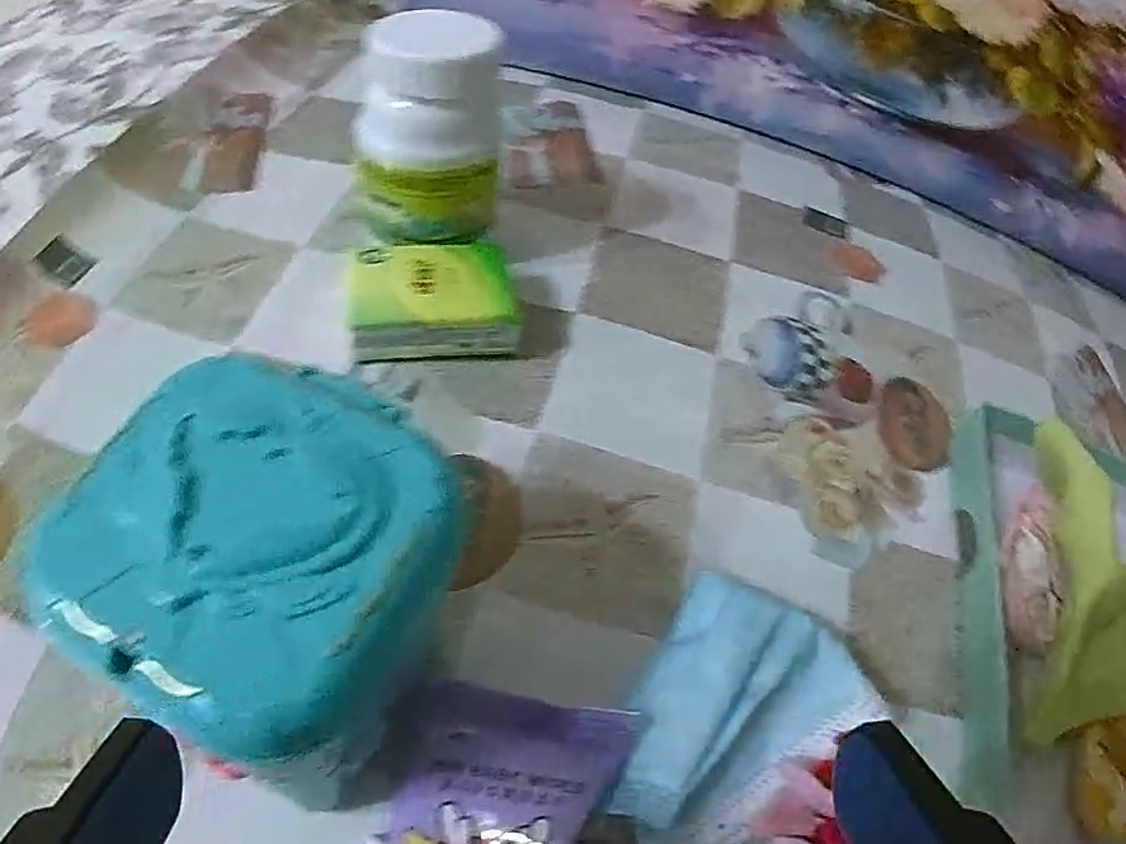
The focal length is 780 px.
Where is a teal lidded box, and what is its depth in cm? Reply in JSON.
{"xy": [238, 560], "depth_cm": 14.2}
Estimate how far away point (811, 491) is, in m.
0.277
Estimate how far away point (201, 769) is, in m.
0.202
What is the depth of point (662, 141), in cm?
40.2
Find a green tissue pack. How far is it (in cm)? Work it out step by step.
Pixel: (429, 291)
Edges: (347, 306), (520, 298)
Size in pixels = √((520 − 347)² + (306 − 298)²) = 173 px
Real size ≈ 6.4 cm
Depth = focal length × real size / size in pixels = 780 × 6.4 / 173 = 28.9 cm
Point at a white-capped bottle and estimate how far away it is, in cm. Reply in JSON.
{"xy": [429, 126], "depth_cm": 25.9}
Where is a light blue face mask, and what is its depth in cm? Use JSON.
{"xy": [741, 699], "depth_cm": 21.0}
